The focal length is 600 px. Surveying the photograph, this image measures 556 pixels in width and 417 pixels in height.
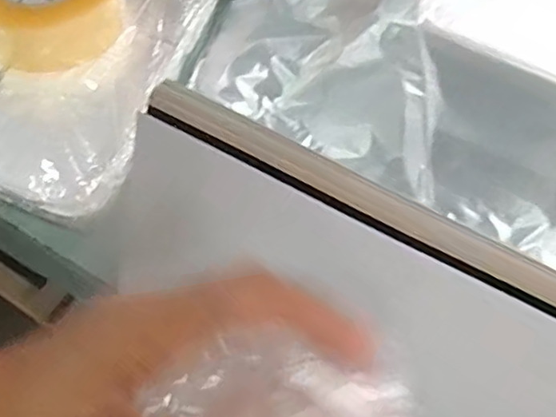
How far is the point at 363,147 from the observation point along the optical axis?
458 millimetres

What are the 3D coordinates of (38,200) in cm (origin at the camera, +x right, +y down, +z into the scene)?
(-17.7, -0.6, 42.5)

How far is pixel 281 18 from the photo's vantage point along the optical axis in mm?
500

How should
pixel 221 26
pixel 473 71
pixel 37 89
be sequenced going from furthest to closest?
pixel 221 26
pixel 37 89
pixel 473 71

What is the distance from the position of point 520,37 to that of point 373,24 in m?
0.09

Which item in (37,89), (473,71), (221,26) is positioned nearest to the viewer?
(473,71)

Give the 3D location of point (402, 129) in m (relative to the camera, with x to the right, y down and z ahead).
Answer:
(0.084, -0.056, 0.441)

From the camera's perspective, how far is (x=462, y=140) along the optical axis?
0.44m

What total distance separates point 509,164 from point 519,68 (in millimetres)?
68

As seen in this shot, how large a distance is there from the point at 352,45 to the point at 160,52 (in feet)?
0.52

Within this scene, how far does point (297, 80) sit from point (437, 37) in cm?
11.2

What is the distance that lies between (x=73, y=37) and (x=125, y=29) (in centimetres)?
4.5

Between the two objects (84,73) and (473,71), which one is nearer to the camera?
(473,71)

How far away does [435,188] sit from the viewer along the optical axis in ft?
1.52

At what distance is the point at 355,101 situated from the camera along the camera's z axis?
45.1cm

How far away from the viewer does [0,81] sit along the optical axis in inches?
18.48

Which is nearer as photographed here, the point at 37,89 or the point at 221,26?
the point at 37,89

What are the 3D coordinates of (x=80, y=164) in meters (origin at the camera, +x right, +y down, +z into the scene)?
(-0.149, -0.033, 0.434)

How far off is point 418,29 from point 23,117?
302 mm

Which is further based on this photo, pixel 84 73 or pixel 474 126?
pixel 84 73

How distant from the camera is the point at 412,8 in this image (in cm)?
41.4

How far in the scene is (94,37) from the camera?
48.5cm

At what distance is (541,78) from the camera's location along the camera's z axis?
40.3cm
